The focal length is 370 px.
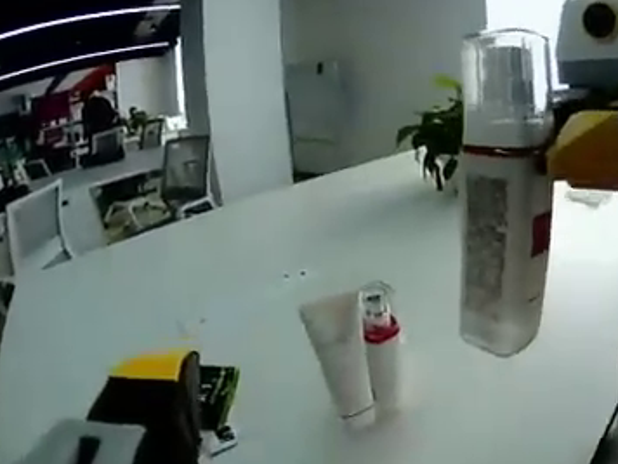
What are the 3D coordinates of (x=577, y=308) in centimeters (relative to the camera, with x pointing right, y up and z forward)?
(41.5, -13.9, 46.3)

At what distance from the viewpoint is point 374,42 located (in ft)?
9.40

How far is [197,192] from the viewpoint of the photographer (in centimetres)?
218.9

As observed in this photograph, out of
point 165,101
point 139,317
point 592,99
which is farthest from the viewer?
point 165,101

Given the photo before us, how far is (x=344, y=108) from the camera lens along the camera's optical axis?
11.095 feet

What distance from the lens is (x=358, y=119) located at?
10.794 feet

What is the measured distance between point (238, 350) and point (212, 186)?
2595mm

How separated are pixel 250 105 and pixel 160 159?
0.89 metres

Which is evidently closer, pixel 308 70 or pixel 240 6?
pixel 240 6

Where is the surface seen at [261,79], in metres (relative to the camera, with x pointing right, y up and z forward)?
(-0.460, 1.266, 2.929)

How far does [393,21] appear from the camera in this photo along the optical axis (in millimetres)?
2638

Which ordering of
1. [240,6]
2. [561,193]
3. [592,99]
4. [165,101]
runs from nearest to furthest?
[592,99], [561,193], [240,6], [165,101]

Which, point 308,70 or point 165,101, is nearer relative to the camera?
point 308,70

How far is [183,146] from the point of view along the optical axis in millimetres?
2277

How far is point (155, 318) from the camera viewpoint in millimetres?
653

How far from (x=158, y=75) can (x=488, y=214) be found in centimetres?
675.9

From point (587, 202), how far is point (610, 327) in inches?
23.17

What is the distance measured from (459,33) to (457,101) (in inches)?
70.24

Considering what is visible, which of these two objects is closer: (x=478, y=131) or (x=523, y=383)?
(x=478, y=131)

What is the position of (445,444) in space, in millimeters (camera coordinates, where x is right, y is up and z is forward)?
(129, -237, 332)

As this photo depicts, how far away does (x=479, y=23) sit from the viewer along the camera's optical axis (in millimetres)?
2071

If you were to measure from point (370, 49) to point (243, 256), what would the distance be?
2.72 m

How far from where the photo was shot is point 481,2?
199.3 centimetres
